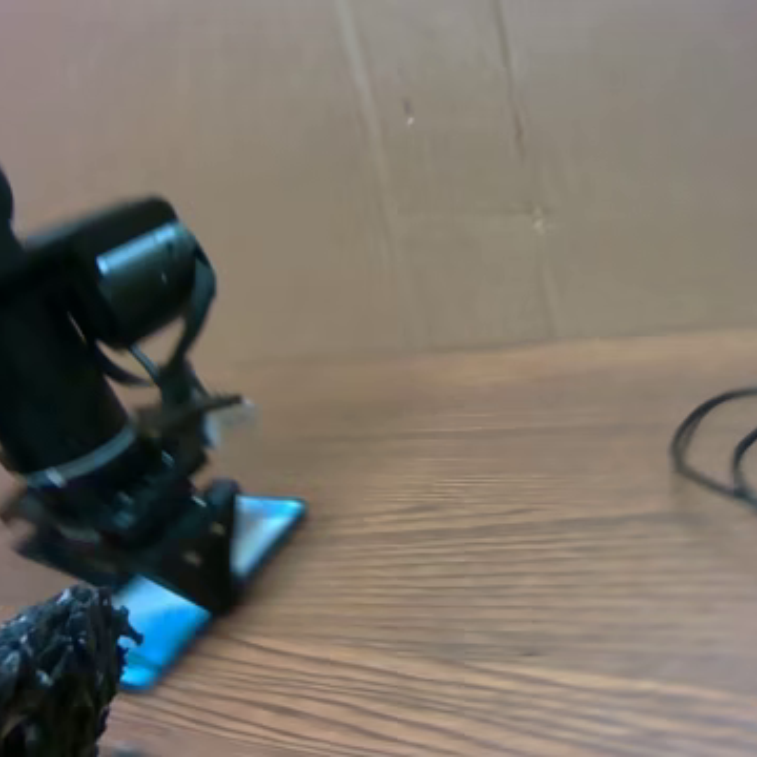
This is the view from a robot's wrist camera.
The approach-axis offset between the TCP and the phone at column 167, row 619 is 214 mm.
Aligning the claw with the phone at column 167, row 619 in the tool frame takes 164 mm left and 209 mm down.
